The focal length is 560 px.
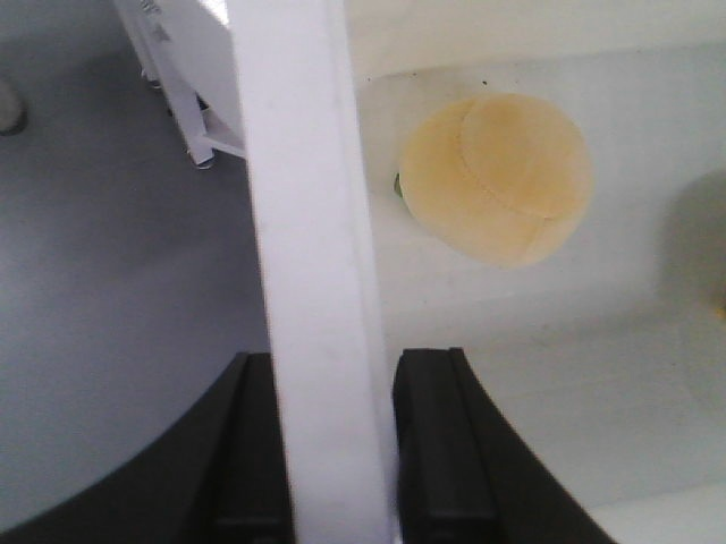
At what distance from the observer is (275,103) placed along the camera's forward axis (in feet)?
0.303

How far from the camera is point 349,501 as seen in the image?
81mm

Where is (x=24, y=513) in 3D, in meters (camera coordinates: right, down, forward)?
(-0.665, 0.547, 1.150)

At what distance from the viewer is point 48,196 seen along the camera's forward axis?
110.2 cm

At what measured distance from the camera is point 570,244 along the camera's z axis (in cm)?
32.8

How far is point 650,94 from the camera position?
1.102 ft

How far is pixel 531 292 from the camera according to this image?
32.7 centimetres

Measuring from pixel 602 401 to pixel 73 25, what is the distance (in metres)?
1.246

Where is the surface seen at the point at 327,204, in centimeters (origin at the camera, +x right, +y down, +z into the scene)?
(-0.4, -0.7, 9.2)

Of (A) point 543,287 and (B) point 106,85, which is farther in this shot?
(B) point 106,85

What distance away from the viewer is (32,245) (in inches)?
46.05

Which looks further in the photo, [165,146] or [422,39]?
[165,146]

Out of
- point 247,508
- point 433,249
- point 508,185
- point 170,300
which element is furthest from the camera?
point 170,300

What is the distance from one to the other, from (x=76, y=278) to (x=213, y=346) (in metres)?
0.292

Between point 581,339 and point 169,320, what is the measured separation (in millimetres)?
924

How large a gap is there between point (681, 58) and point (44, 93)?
1.190 metres

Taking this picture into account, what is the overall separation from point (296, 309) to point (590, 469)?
0.911 feet

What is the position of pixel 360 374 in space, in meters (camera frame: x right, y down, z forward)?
(0.002, 0.020, 0.087)

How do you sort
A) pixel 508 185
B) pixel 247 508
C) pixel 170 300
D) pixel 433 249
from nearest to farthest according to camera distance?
1. pixel 247 508
2. pixel 508 185
3. pixel 433 249
4. pixel 170 300

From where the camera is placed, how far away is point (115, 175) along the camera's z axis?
43.59 inches

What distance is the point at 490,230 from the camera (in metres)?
0.263

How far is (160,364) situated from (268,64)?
3.588ft
